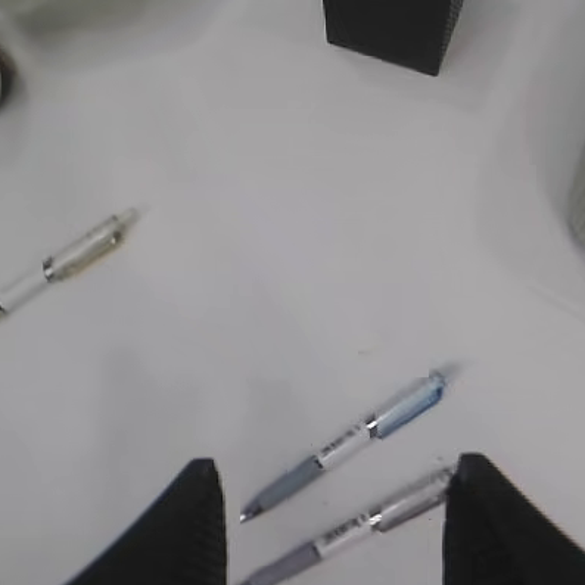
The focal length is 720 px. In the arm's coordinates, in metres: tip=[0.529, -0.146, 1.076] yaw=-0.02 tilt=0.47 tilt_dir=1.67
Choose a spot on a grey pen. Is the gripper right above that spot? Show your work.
Grey pen: pixel (425, 391)
Where the gripper would land: (352, 389)
Error right in the image ≈ 0.041 m
Error up in the image ≈ -0.001 m
Image right, in the arm's axes = (cos(yaw), sin(yaw)) = (cos(-0.02), sin(-0.02)) = (1.000, -0.020)
Image up, in the arm's axes = (-sin(yaw), cos(yaw)) = (0.020, 1.000)
Move = error right × image right + error up × image up = 0.041 × (1.000, -0.020) + (-0.001) × (0.020, 1.000) = (0.041, -0.002) m
Target = tip + move = (0.529, -0.146) + (0.041, -0.002) = (0.570, -0.148) m
Distance to move = √(0.041² + (-0.002)²) = 0.041 m
Lined up (within 0.02 m)? 0.041 ≥ 0.02, so no
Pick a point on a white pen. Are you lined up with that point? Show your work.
White pen: pixel (106, 236)
Where the gripper would land: (352, 389)
Error right in the image ≈ -0.146 m
Error up in the image ≈ 0.091 m
Image right, in the arm's axes = (cos(yaw), sin(yaw)) = (cos(-0.02), sin(-0.02)) = (1.000, -0.020)
Image up, in the arm's axes = (-sin(yaw), cos(yaw)) = (0.020, 1.000)
Move = error right × image right + error up × image up = -0.146 × (1.000, -0.020) + 0.091 × (0.020, 1.000) = (-0.144, 0.094) m
Target = tip + move = (0.529, -0.146) + (-0.144, 0.094) = (0.385, -0.052) m
Distance to move = √((-0.144)² + 0.094²) = 0.172 m
Lined up (within 0.02 m)? 0.172 ≥ 0.02, so no
